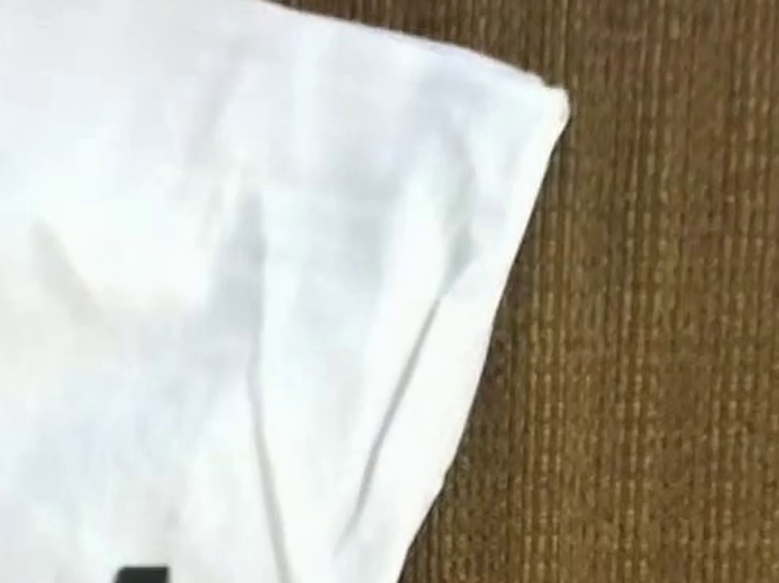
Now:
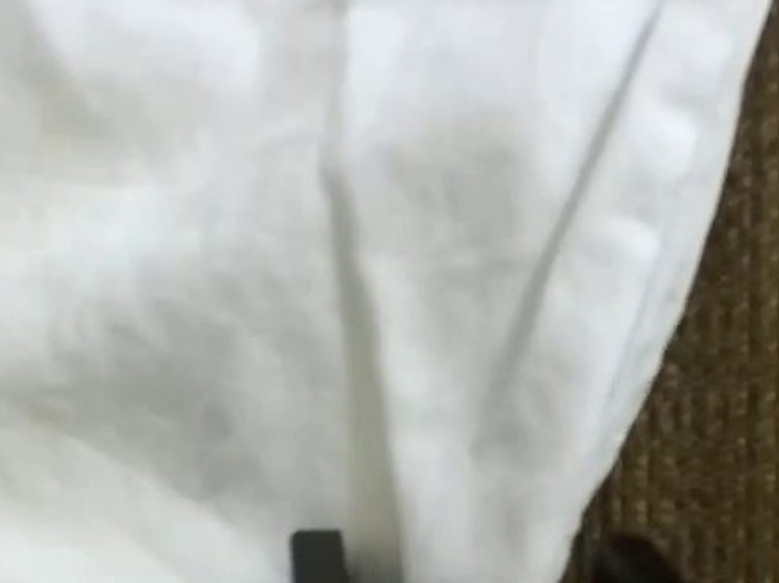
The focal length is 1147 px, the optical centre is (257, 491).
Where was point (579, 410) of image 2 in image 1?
[406, 512]
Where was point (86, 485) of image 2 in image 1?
[128, 546]
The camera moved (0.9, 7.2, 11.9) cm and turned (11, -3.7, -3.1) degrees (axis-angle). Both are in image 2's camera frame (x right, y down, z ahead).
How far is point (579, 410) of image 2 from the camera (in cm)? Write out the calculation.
Same point in image 1: (406, 512)
Lens distortion: small
Corrected for the turn = (406, 512) rotated by (-11, 3.7, 3.1) degrees = (479, 748)
Shift in y = 748 − 410 = 338 px
Pixels from centre = 748 − 491 = 257 px
Depth = (focal length × move down − pixels from centre × move ahead) ÷ shift = (1147 × 7.2 − 257 × 11.9) ÷ 338 = (8258.4 − 3058.3) ÷ 338 = 5200.1 ÷ 338 = 15.4 cm
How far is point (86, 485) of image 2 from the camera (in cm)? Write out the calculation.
Same point in image 1: (128, 546)
Lens distortion: small
Corrected for the turn = (128, 546) rotated by (-11, 3.7, 3.1) degrees = (191, 765)
Shift in y = 765 − 485 = 280 px
Pixels from centre = 765 − 491 = 274 px
Depth = (focal length × move down − pixels from centre × move ahead) ÷ shift = (1147 × 7.2 − 274 × 11.9) ÷ 280 = (8258.4 − 3260.6) ÷ 280 = 4997.8 ÷ 280 = 17.8 cm
